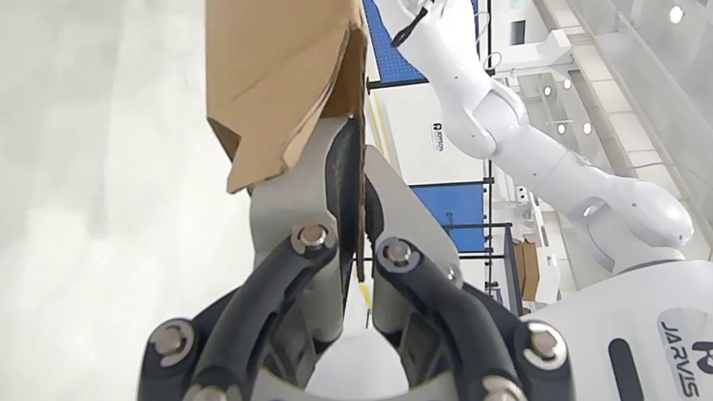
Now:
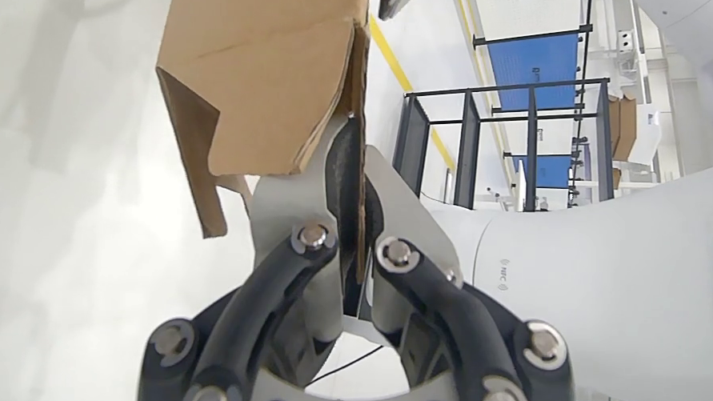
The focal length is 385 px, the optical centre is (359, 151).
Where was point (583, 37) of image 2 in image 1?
[487, 188]
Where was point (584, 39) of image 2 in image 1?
[488, 190]
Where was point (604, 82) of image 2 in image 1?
[507, 226]
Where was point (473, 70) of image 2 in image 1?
hidden
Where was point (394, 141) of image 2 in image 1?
hidden
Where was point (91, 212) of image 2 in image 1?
[88, 288]
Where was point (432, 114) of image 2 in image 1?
hidden
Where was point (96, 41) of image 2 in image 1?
[126, 141]
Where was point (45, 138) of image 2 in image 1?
[72, 214]
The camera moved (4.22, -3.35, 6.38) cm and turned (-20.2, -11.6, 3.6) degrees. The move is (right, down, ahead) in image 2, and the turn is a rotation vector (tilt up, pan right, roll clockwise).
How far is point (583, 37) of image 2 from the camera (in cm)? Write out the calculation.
Match in image 1: (487, 188)
Lens distortion: small
Without the rotation = (487, 188) rotated by (20.2, 11.6, -3.6) degrees = (586, 34)
Parallax in x = 586 - 583 = 3 px, too small to triangulate
Depth ≈ 361.8 cm
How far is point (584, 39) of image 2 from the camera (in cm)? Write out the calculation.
Match in image 1: (488, 190)
Lens distortion: small
Without the rotation = (488, 190) rotated by (20.2, 11.6, -3.6) degrees = (587, 36)
Parallax in x = 587 - 584 = 3 px, too small to triangulate
Depth ≈ 362.6 cm
